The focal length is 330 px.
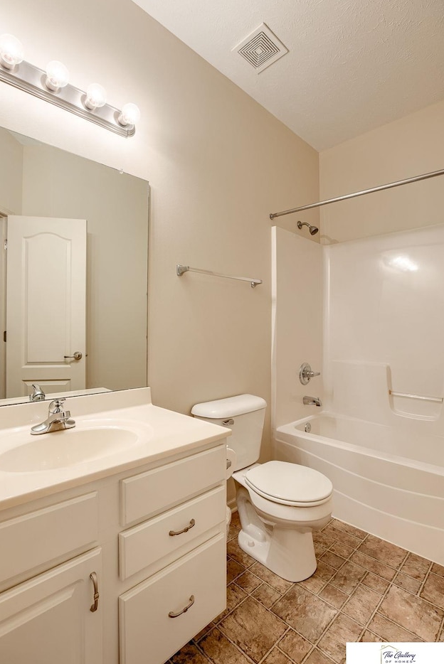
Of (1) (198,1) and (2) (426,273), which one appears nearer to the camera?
(1) (198,1)

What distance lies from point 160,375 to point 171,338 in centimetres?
20

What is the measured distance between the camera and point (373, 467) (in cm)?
184

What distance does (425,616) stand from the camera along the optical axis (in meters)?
1.31

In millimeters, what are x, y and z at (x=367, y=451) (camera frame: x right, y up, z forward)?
(831, -684, 1895)

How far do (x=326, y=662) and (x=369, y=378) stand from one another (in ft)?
5.69

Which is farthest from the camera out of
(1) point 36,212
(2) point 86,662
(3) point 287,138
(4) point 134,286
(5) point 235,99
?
(3) point 287,138

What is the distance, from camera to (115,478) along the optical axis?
868mm

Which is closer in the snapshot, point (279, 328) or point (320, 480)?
point (320, 480)

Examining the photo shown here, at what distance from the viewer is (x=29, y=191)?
3.90ft

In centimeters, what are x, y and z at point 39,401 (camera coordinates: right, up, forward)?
(-67, -25, 120)

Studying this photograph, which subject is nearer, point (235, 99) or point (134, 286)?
point (134, 286)

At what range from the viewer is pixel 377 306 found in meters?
2.48

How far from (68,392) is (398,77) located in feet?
8.22

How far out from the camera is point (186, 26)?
161 centimetres

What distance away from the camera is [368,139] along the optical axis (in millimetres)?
2516

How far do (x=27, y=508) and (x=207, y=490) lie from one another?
568mm

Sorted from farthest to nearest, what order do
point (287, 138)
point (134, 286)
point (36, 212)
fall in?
point (287, 138), point (134, 286), point (36, 212)

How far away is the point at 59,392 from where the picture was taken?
1.27 metres

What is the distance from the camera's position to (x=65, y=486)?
76 centimetres

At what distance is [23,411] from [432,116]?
2.93 metres

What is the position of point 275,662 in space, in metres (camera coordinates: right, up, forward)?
(0.18, -1.13, 1.14)

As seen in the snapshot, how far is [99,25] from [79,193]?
0.73 metres
